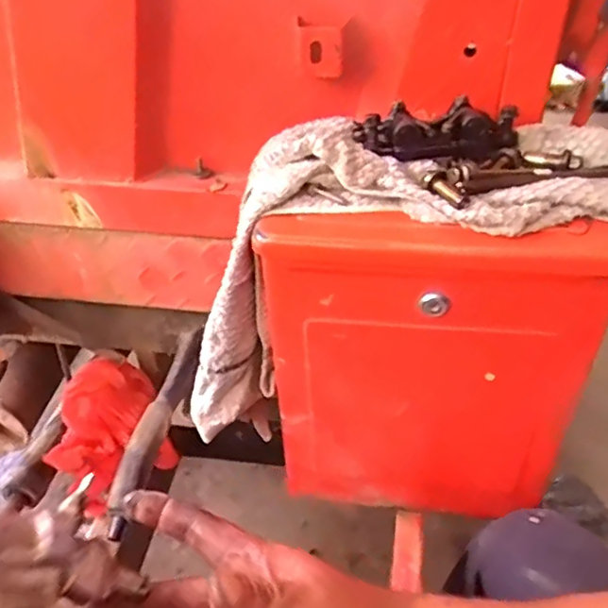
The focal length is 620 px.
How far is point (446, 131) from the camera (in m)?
0.49
